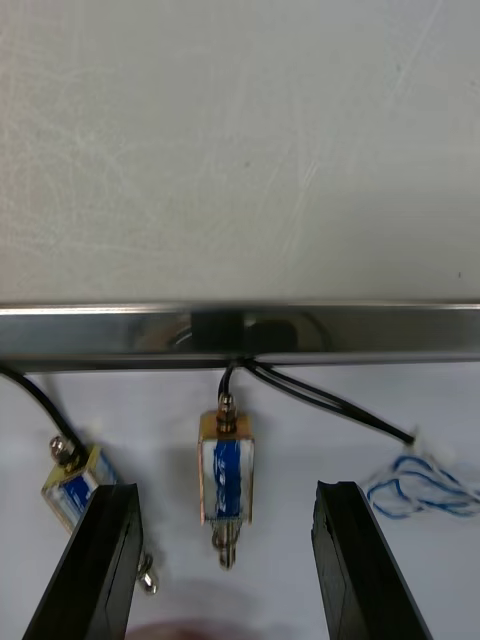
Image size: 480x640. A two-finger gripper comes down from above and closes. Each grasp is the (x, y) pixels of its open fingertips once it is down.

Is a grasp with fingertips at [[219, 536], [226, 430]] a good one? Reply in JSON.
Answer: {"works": false, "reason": "too_narrow"}

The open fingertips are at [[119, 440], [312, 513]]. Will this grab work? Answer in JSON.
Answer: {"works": true}

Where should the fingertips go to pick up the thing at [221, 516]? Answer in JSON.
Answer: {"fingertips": [[164, 485], [281, 485]]}

